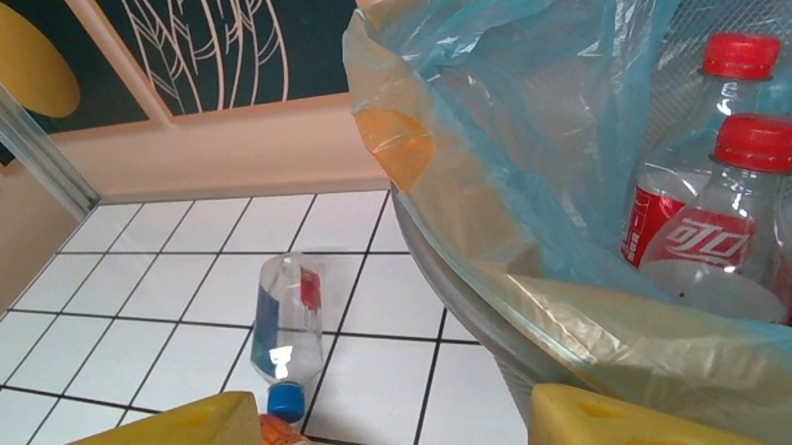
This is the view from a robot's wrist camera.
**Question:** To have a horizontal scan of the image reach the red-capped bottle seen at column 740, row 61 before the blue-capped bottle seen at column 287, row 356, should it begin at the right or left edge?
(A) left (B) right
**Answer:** (B) right

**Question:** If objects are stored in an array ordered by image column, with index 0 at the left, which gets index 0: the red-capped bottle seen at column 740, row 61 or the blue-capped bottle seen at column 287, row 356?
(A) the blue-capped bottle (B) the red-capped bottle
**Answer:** (A) the blue-capped bottle

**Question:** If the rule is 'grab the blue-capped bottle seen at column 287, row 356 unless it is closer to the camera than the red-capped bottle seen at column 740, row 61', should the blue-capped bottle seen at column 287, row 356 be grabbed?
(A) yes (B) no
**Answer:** (A) yes

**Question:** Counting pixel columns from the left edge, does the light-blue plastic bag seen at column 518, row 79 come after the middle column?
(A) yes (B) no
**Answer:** (A) yes

